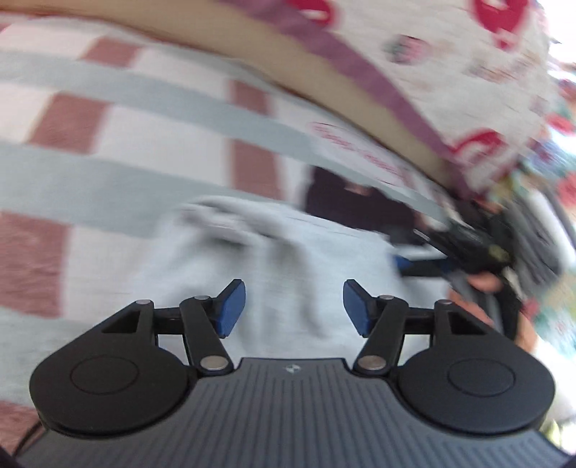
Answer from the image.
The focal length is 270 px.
- depth of the bed sheet seen at (107, 119): 20 centimeters.
- depth margin the spot at (253, 124) over the spot at (198, 114): 5 centimeters.
- estimated depth of the spot at (126, 338): 6 centimeters.
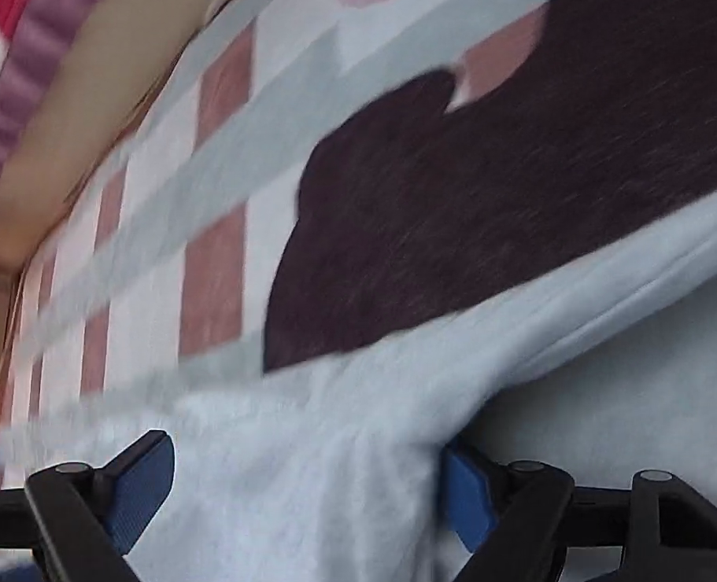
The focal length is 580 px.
- depth of the grey garment seen at (659, 432): 11 centimeters.
- depth margin the spot at (348, 55) over the spot at (688, 359): 12 centimeters.
- estimated depth of the spot at (29, 367): 65 centimeters.
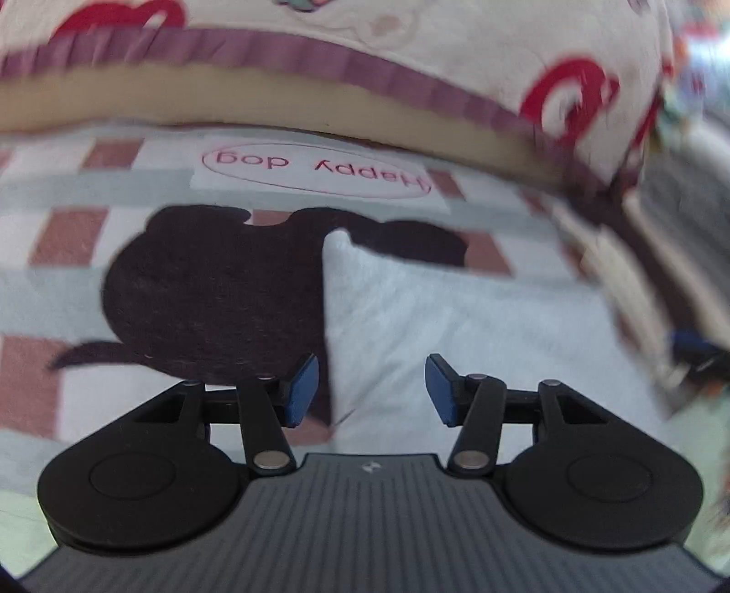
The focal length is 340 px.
- depth of the spot at (518, 167): 56 centimeters.
- depth margin the spot at (477, 208) over the spot at (130, 136): 14 centimeters.
- estimated depth of the spot at (169, 416): 8 centimeters.
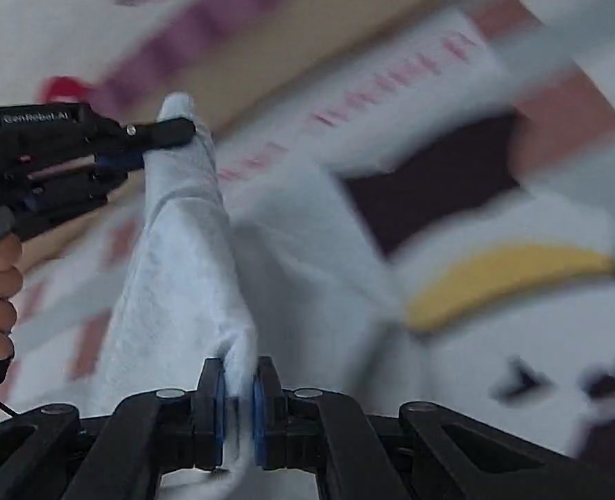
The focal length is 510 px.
- depth of the spot at (54, 199): 27 centimeters.
- estimated depth of the spot at (308, 119): 43 centimeters.
